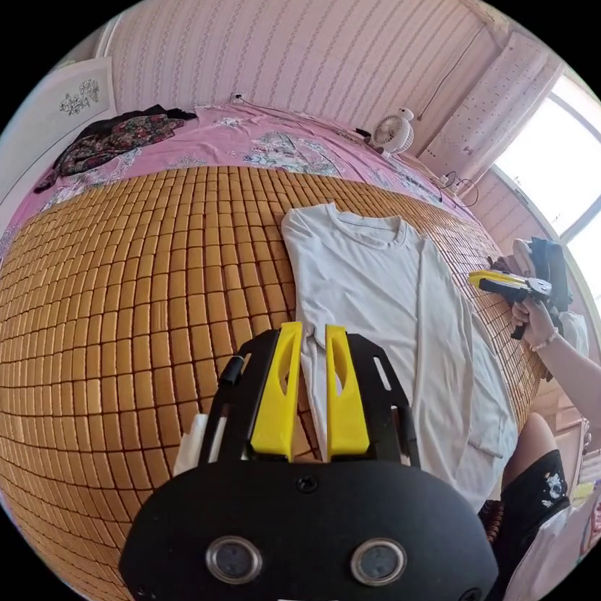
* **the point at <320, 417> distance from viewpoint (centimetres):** 23.4
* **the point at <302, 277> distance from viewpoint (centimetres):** 33.9
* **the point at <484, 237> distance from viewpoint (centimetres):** 103.7
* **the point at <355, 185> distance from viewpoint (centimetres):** 67.4
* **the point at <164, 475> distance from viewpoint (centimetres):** 15.4
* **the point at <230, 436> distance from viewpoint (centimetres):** 5.8
